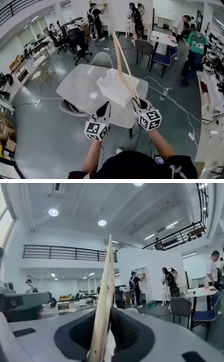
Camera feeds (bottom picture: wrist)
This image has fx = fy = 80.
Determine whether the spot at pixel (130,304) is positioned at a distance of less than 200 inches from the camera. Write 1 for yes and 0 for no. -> 1
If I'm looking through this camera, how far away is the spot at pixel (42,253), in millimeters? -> 2955 millimeters
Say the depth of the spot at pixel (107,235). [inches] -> 217.1 inches
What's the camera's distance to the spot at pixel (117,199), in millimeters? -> 3370 millimeters
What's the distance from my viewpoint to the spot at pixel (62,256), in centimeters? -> 351.8 centimeters
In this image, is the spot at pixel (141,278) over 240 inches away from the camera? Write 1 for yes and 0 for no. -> 0
